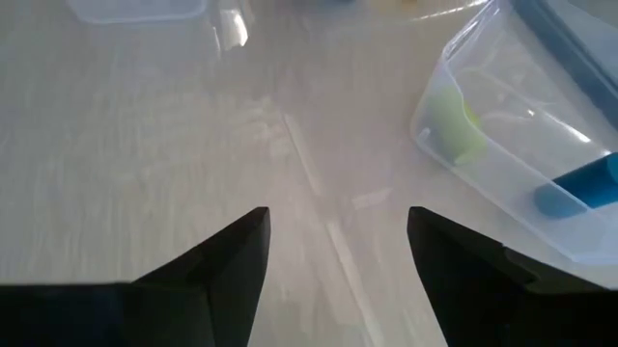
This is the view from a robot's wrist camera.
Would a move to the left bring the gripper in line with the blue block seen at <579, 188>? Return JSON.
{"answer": false}
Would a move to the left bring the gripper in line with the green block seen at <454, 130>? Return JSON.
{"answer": false}
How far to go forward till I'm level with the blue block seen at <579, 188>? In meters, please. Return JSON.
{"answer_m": 0.106}
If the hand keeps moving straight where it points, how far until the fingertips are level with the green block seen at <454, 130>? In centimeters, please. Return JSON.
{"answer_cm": 13.5}
